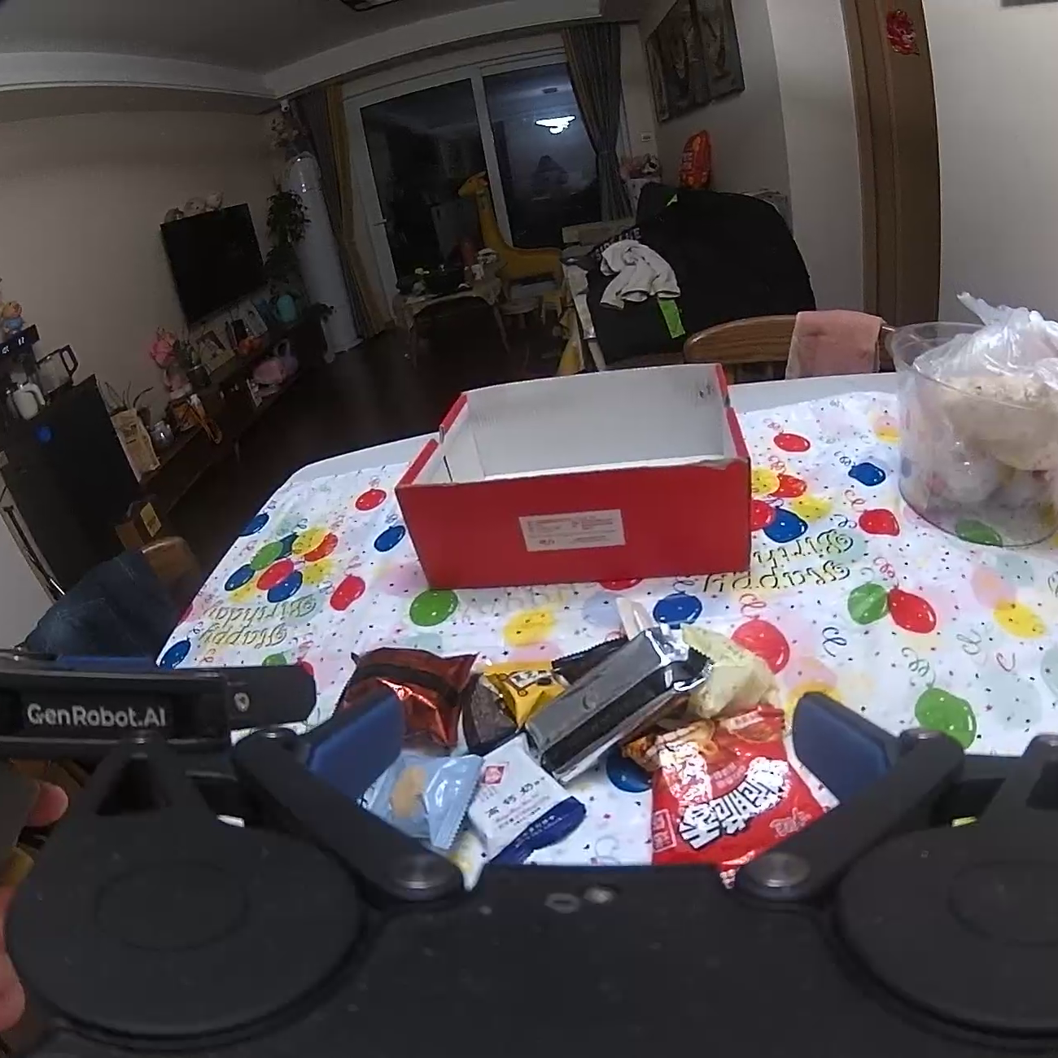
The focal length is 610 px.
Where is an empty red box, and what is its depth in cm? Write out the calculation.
Location: (583, 520)
Endpoints: (395, 490), (749, 465)
Size in the image = √((749 − 395)² + (490 − 465)²) = 355 px
True size ≈ 27.6 cm
Distance = focal length × true size ÷ size in the image = 610 × 27.6 ÷ 355 = 47.4 cm
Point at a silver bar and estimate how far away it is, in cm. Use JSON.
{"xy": [616, 709], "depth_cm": 34.8}
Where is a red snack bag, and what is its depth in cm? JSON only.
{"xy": [730, 802], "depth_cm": 29.9}
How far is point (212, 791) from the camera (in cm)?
7.4
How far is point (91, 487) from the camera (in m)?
1.750
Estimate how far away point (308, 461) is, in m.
2.700
